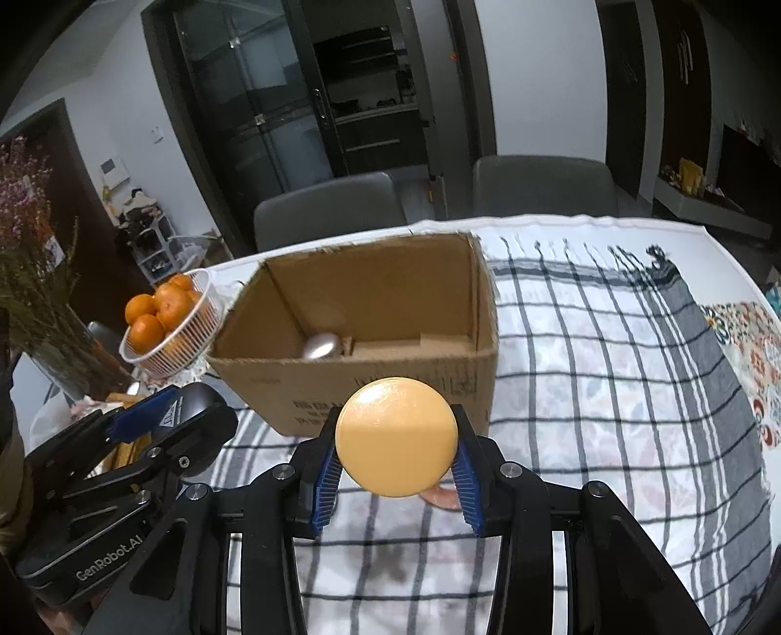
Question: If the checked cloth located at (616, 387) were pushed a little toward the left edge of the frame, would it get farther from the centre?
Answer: no

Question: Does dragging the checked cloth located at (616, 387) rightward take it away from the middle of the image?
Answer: yes

